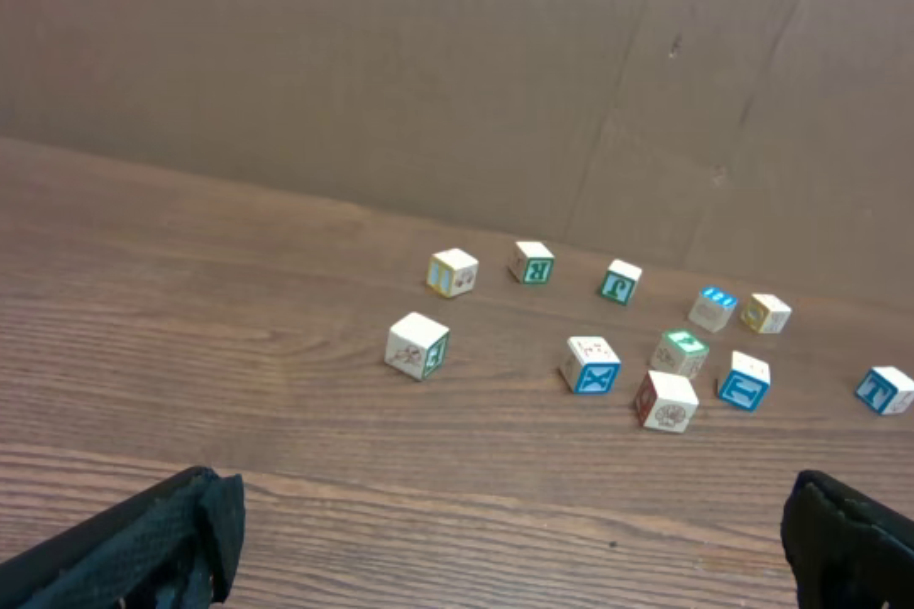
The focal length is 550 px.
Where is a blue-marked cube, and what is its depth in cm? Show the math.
Position in the image: (747, 383)
Edges: (733, 404), (755, 359)
Span in the image = √((755 − 733)² + (404 − 359)²) = 50 px
Physical span ≈ 4.0 cm
Distance = focal length × physical span ÷ span in the image = 550 × 4.0 ÷ 50 = 44.0 cm
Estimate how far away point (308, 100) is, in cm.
56.3
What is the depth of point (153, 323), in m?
0.358
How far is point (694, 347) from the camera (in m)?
0.434
